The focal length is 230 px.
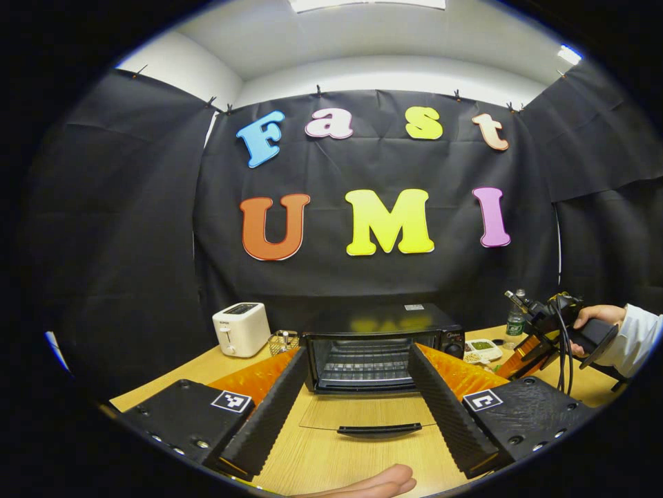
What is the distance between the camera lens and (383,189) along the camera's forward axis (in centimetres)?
85.9

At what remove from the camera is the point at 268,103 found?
0.97 m

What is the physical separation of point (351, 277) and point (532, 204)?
3.025 feet

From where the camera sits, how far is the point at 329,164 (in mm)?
891

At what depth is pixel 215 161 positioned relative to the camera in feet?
3.07

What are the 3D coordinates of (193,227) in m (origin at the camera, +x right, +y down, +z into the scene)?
(-0.669, -0.121, 0.910)

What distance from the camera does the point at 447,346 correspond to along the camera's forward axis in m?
0.34

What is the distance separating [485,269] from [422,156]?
2.034 ft

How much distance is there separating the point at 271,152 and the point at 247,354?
94.9 centimetres

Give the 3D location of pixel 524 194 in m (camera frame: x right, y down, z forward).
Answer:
(0.875, -0.304, 0.696)

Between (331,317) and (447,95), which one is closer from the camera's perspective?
(331,317)

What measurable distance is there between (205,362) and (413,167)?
1146 millimetres

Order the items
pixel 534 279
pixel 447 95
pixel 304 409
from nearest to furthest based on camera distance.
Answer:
pixel 304 409 → pixel 534 279 → pixel 447 95

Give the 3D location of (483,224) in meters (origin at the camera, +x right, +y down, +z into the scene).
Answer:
(0.620, -0.121, 0.746)

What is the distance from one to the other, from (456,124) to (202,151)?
1.31 meters

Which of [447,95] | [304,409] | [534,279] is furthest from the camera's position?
[447,95]

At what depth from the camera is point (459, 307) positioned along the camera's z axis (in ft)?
2.43

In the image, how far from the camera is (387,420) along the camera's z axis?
30.1 cm

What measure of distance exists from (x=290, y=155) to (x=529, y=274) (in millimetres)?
1245

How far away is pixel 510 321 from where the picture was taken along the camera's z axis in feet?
1.49

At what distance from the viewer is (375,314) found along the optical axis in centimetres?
52.3

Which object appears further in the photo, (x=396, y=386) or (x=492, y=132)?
(x=492, y=132)
